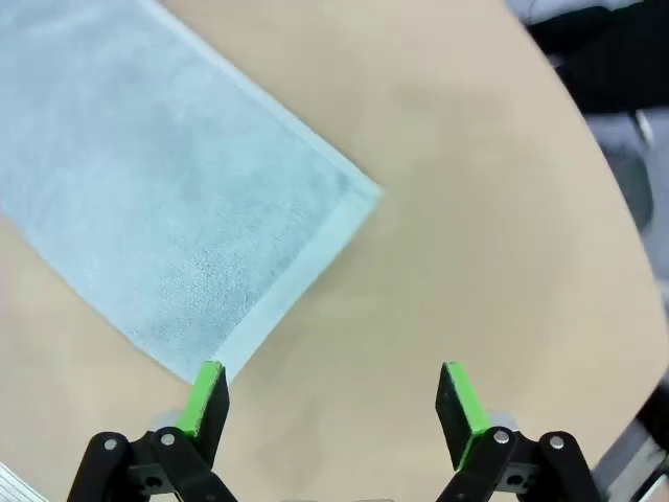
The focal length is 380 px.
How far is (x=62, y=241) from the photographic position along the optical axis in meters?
0.201

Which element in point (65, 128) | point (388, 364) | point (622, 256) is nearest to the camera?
point (65, 128)

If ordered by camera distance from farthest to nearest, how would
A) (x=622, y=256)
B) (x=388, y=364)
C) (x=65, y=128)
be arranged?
(x=622, y=256) → (x=388, y=364) → (x=65, y=128)

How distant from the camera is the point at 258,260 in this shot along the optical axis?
0.751 feet

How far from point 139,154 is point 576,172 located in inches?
12.71

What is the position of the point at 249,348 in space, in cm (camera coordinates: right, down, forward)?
(-5.7, 5.9, 23.9)

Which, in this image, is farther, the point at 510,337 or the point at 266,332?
the point at 510,337

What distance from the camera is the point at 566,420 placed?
32.1 centimetres

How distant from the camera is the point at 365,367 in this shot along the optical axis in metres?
0.259

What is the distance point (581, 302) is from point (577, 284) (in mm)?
20

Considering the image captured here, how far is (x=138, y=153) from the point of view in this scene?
20.2cm

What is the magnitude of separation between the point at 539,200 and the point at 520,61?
10.8 cm

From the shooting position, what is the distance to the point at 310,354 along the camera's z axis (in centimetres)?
24.9

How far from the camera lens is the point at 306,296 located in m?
0.240

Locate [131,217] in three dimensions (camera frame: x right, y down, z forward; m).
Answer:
(-0.126, -0.026, 0.208)

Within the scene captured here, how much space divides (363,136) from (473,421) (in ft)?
0.591

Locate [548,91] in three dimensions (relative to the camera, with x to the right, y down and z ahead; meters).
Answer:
(0.166, -0.131, 0.244)

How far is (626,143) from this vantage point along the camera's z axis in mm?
1301

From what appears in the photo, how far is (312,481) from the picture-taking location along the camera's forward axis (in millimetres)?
273

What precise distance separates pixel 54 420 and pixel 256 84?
29.4 centimetres

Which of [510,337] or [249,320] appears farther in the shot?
[510,337]

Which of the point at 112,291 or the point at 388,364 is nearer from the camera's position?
the point at 112,291

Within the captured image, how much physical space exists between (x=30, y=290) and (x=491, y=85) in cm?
35.7
